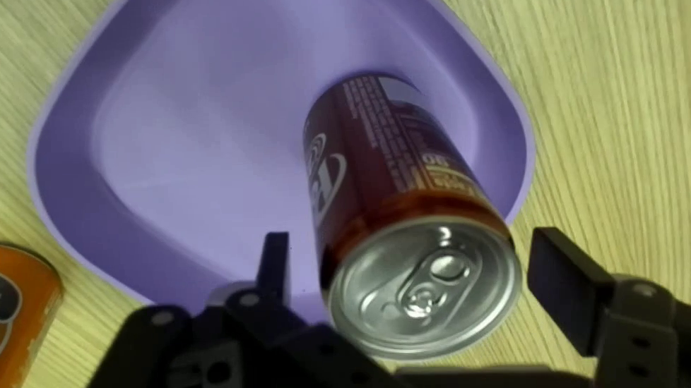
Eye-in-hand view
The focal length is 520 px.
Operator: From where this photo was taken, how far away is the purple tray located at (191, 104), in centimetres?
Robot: Around 21.8 centimetres.
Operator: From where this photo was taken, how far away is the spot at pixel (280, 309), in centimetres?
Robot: Around 11.0 centimetres.
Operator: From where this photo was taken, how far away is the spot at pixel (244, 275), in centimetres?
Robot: Around 27.4 centimetres.
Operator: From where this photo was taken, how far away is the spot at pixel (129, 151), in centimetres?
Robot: Around 22.7 centimetres.
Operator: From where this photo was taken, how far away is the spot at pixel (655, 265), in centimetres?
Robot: Around 30.4 centimetres.
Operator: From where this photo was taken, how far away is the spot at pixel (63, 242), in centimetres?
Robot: Around 21.5 centimetres.
